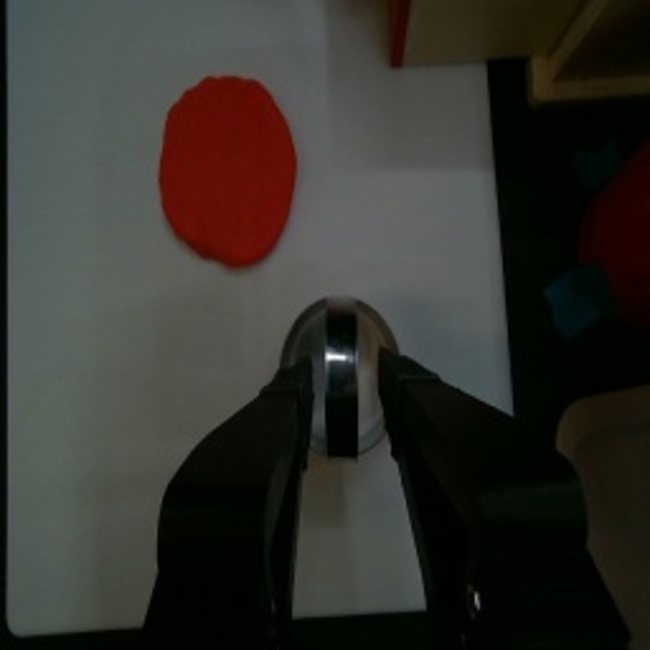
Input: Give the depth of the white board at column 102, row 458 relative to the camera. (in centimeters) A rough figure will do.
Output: Around 22 cm.
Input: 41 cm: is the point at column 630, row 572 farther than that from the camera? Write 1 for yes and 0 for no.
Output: 0
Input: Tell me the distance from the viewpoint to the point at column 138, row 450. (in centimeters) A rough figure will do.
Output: It's 22 cm away.
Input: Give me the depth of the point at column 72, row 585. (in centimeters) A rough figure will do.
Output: Depth: 21 cm.
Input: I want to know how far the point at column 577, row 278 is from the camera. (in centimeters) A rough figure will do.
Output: Close to 21 cm.
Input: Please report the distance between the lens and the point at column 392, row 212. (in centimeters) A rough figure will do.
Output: Roughly 22 cm.
